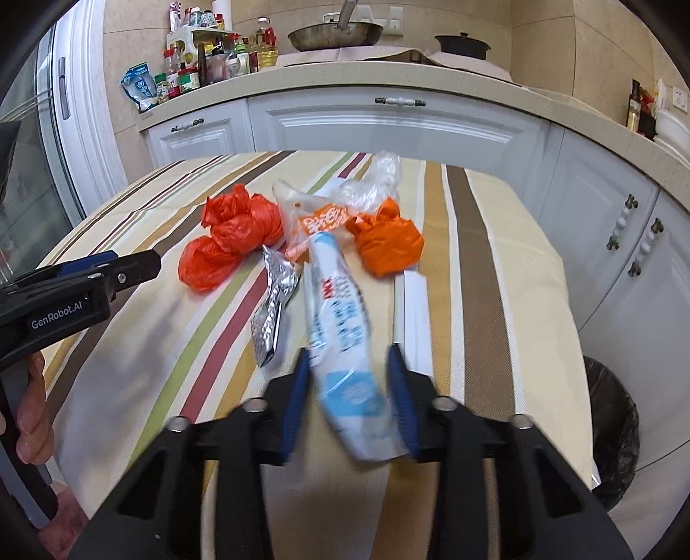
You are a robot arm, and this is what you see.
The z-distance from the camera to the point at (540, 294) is 161 millimetres.
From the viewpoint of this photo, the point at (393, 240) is 156 millimetres away.
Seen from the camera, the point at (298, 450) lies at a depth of 100 millimetres.
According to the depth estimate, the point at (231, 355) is 135 millimetres from the camera.
